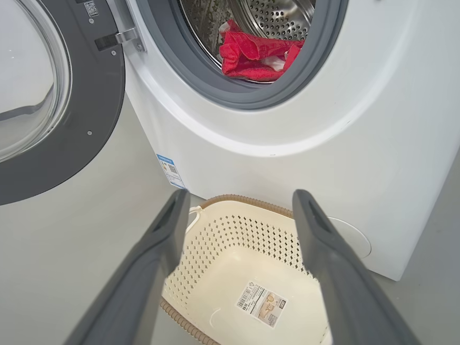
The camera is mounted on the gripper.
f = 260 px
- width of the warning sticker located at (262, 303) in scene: 0.05 metres
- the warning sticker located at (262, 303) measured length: 0.07 metres
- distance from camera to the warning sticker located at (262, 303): 0.42 metres
